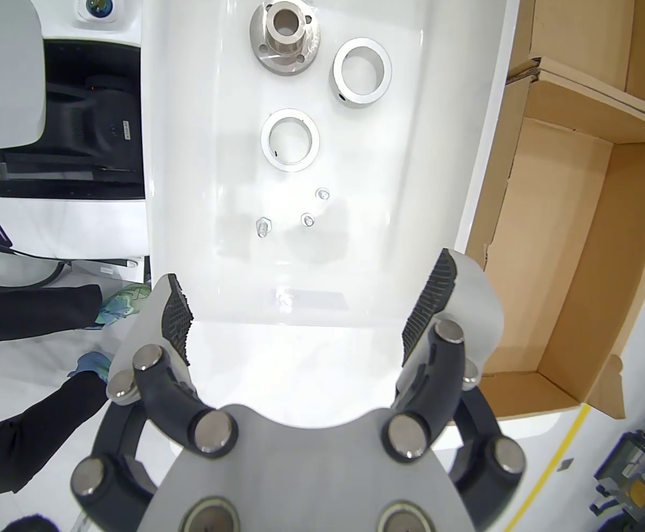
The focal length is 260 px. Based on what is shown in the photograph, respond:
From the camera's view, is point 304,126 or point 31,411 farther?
point 31,411

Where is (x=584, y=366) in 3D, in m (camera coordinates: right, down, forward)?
(0.322, 0.124, 0.303)

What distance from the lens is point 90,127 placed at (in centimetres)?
49.6

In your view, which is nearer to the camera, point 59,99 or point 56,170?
point 59,99

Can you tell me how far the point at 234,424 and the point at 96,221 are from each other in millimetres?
650

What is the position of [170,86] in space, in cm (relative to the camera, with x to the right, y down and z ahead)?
(-12.5, -14.6, 19.5)

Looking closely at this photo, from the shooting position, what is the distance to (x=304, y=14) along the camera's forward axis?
0.183 meters

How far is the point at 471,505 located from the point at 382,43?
0.287 m

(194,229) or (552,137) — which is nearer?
(194,229)

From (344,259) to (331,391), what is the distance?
16.7 cm

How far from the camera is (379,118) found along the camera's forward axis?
22.6 cm

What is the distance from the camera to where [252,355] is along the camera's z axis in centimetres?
28.4

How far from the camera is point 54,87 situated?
0.444 metres

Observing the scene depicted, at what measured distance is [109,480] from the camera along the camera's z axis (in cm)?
5.6

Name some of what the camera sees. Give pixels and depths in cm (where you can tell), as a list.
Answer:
- rings (289,141)
- hub (286,39): 17.6 cm
- bolts (307,220): 24.4 cm

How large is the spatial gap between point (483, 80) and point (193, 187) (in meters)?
0.280

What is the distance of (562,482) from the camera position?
1854 millimetres

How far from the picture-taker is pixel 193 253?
0.241 metres
